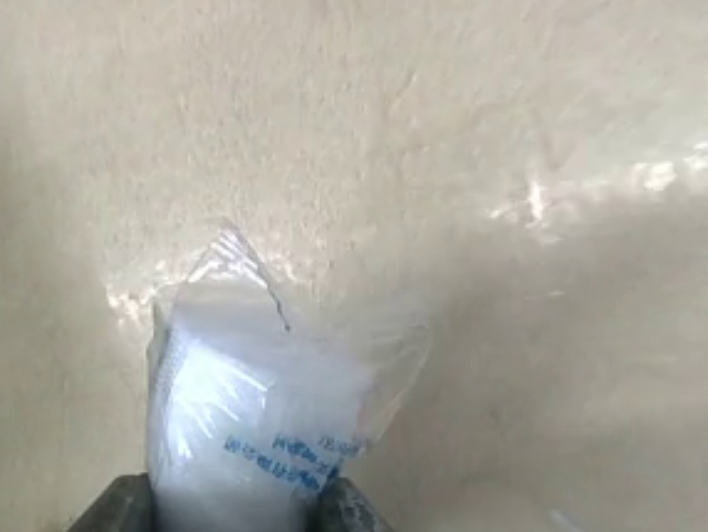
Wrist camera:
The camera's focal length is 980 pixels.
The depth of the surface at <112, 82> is 7.9in.
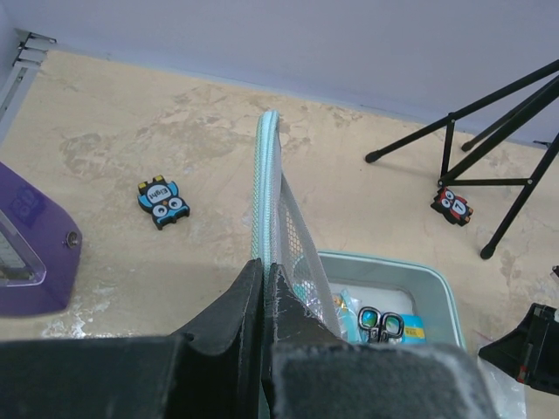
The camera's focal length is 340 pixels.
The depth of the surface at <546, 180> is 29.8in.
